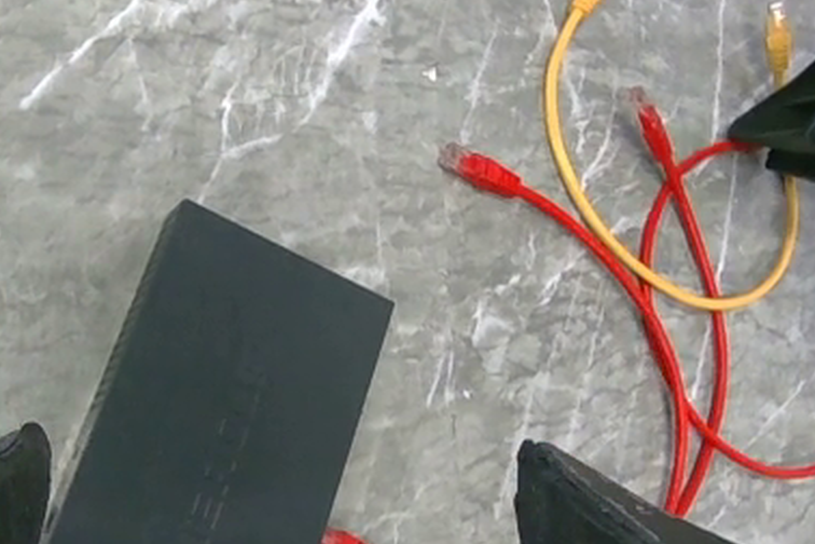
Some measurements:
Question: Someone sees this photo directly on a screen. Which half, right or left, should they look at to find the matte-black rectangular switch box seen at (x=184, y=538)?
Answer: Left

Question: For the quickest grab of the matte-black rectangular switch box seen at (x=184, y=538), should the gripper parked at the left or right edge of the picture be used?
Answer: Left

